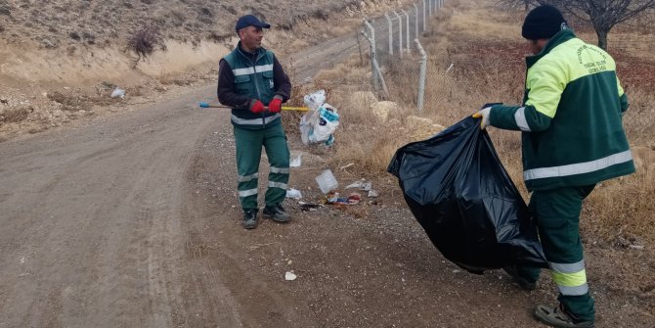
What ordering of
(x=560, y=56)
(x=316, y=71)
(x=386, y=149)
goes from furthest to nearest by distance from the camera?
(x=316, y=71)
(x=386, y=149)
(x=560, y=56)

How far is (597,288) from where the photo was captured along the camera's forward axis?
10.9 ft

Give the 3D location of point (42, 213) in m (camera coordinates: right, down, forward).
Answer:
(-2.69, 0.47, 4.65)

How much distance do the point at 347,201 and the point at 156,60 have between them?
9948 mm

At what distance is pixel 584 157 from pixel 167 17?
584 inches

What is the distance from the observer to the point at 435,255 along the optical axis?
12.4 ft

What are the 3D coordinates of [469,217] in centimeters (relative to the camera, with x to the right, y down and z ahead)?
(85, 32, 294)

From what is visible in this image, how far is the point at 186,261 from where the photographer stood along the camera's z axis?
3.75 m

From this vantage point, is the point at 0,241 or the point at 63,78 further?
the point at 63,78

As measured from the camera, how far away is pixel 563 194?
2797 mm

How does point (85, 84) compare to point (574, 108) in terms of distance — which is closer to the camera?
point (574, 108)

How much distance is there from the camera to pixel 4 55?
9.74m

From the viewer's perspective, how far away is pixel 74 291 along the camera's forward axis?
337 cm

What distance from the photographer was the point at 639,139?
19.4 feet

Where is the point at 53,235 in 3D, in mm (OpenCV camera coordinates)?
(-2350, 612, 4219)

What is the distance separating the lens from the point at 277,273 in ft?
11.7

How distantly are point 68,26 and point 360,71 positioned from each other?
7.13 metres

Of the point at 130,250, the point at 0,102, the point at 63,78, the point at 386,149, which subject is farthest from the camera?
the point at 63,78

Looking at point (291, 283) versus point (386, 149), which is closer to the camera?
point (291, 283)

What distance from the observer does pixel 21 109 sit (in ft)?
27.7

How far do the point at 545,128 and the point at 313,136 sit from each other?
4.05m

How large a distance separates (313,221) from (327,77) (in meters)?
8.06

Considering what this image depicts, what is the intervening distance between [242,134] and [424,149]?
1.70 metres
